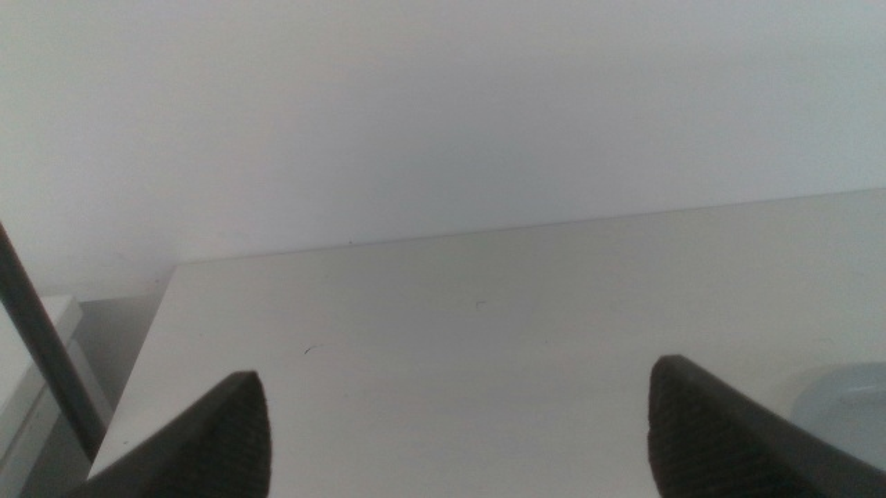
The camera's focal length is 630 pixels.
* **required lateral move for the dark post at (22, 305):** left
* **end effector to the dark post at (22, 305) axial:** 26.3 cm
